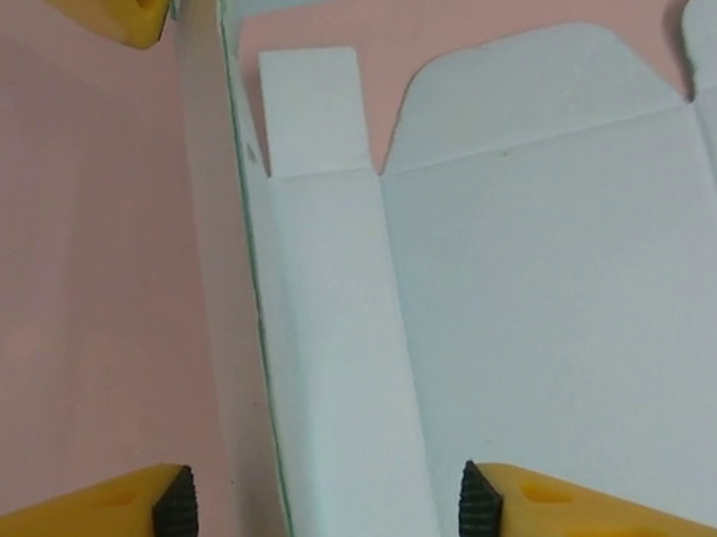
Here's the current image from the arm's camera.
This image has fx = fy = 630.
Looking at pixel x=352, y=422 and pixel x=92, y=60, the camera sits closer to pixel x=352, y=422.
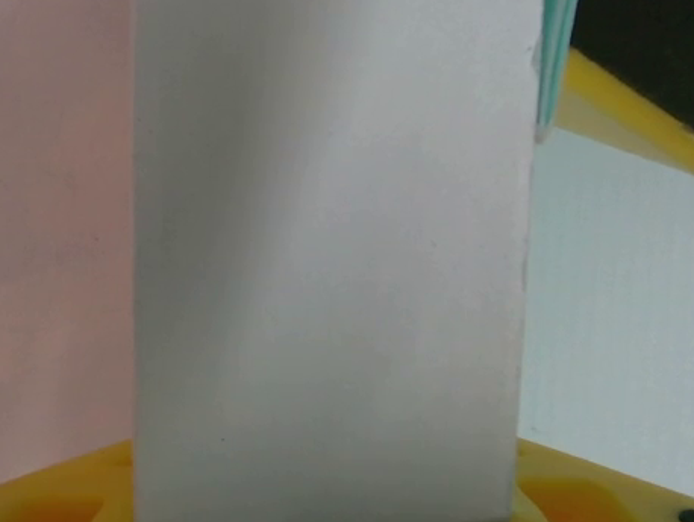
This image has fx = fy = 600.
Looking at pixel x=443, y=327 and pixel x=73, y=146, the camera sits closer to pixel x=443, y=327.
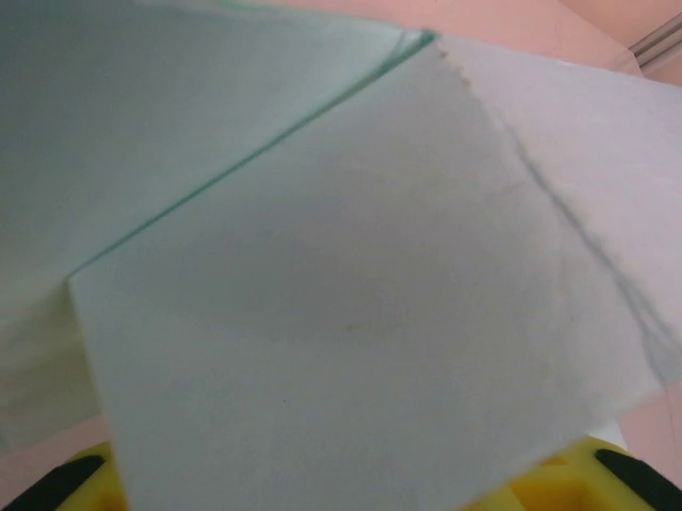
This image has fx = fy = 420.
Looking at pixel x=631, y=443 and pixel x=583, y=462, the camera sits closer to pixel x=583, y=462.
